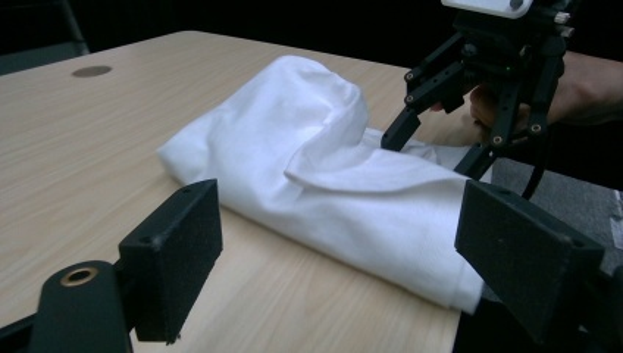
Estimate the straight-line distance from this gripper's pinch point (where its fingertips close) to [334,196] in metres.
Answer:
0.07

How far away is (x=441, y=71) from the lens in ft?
0.85

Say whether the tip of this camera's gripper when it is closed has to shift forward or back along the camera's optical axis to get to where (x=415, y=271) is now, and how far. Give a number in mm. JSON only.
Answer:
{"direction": "forward", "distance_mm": 49}

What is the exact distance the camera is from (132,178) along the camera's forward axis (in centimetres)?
25.1

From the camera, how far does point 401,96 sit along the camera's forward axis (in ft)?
1.25

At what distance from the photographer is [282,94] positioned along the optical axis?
9.11 inches

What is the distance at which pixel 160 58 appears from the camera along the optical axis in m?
0.49

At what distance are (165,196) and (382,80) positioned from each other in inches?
12.22

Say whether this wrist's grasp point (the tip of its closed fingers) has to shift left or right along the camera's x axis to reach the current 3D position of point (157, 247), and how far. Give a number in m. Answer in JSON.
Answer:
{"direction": "left", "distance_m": 0.040}

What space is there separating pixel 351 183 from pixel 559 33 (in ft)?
0.55

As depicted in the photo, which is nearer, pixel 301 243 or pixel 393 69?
pixel 301 243

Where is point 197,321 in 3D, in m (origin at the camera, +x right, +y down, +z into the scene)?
(-0.057, 0.072, 0.158)

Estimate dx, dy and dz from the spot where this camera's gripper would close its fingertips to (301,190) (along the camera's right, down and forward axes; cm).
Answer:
(-1.5, 0.1, 7.7)

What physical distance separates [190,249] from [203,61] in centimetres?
46.8

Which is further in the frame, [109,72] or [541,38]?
[109,72]

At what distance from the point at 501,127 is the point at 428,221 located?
0.10 metres

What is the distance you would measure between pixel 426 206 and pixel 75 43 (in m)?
2.27

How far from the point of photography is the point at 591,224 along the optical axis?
45.56 inches

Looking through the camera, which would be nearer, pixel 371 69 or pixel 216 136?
pixel 216 136

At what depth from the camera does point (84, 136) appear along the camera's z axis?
0.993ft

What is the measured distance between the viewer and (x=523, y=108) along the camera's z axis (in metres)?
0.23

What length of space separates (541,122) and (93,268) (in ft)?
0.78

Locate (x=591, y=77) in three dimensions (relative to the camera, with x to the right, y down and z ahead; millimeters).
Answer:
(217, -77, 246)

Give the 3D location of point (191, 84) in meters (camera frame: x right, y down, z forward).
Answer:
(-0.153, -0.118, 0.407)

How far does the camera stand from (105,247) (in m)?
0.20

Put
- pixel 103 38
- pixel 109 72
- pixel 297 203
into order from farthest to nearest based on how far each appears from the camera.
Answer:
1. pixel 103 38
2. pixel 109 72
3. pixel 297 203

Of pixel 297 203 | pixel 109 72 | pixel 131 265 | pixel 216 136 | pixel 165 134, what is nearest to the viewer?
pixel 131 265
